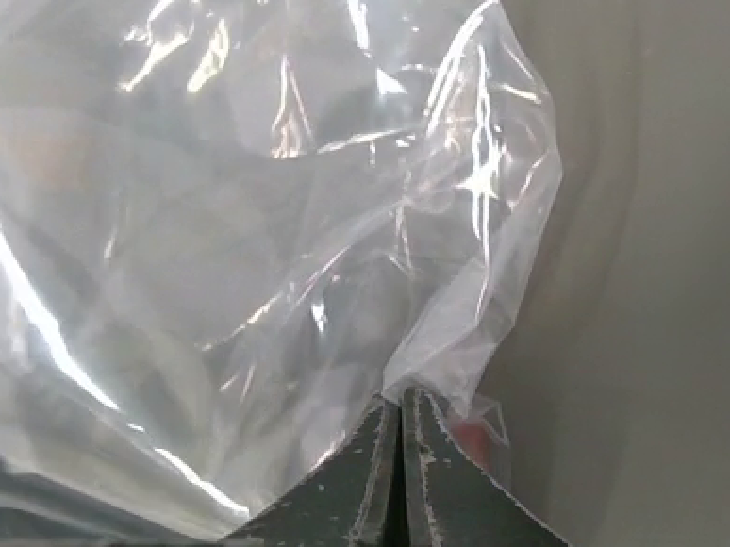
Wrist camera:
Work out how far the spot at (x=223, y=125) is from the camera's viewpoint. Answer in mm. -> 186 millimetres
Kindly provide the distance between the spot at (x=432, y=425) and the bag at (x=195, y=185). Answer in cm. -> 10.3 centimetres
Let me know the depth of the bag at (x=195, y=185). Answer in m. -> 0.193 metres
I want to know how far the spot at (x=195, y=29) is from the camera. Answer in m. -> 0.187 metres
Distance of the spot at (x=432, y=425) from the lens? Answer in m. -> 0.118 metres
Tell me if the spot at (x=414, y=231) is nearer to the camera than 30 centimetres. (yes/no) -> Yes
